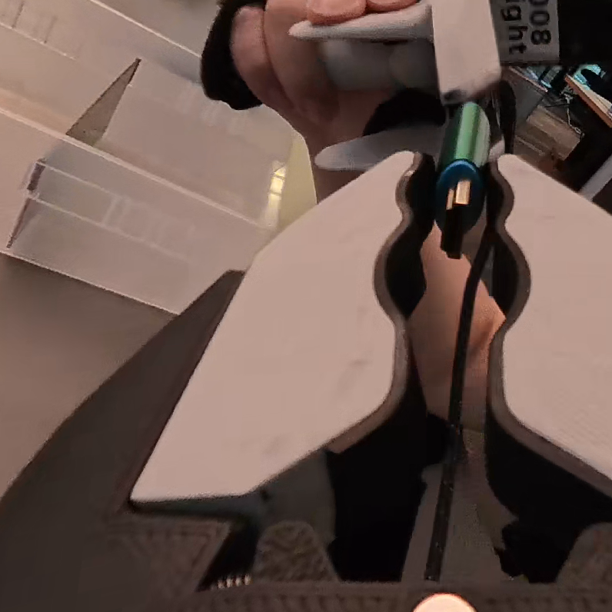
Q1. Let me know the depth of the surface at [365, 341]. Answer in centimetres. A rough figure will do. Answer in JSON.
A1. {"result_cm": 8}

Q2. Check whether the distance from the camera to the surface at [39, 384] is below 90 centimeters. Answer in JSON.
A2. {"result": true}

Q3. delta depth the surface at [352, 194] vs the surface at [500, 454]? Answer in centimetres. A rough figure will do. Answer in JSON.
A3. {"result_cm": 4}

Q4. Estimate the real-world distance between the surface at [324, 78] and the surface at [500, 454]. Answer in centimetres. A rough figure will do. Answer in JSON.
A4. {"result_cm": 18}

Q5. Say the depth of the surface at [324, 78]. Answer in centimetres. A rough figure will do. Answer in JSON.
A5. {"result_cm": 22}

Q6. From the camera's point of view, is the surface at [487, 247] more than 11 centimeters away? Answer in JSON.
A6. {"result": true}

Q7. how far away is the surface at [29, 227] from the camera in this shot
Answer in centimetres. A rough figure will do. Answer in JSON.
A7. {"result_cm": 43}

